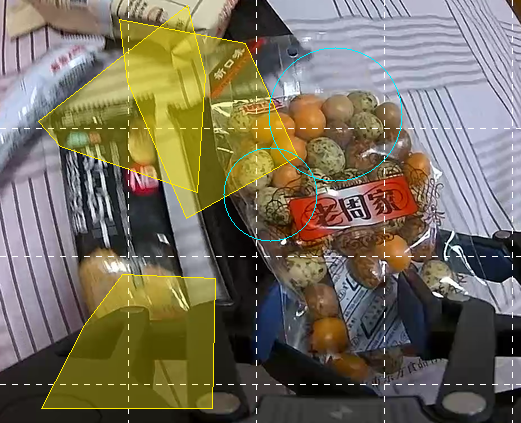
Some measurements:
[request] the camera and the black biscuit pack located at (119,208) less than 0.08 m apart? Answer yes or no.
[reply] no
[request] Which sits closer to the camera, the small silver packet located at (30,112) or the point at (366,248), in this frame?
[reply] The point at (366,248), by the look of it.
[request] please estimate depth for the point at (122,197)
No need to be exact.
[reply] Around 0.20 m.
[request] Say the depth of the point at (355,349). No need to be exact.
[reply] Looks like 0.14 m.
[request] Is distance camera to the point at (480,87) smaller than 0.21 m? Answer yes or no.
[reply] no
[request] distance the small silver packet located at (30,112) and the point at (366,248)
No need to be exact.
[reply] The distance is about 0.17 m.
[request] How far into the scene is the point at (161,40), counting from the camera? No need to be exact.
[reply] That's 0.21 m.
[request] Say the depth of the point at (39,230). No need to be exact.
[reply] That's 0.20 m.
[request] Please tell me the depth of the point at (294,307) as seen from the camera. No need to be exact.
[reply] Depth: 0.15 m.
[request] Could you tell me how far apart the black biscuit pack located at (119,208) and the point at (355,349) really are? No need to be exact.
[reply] Roughly 0.13 m in a straight line.
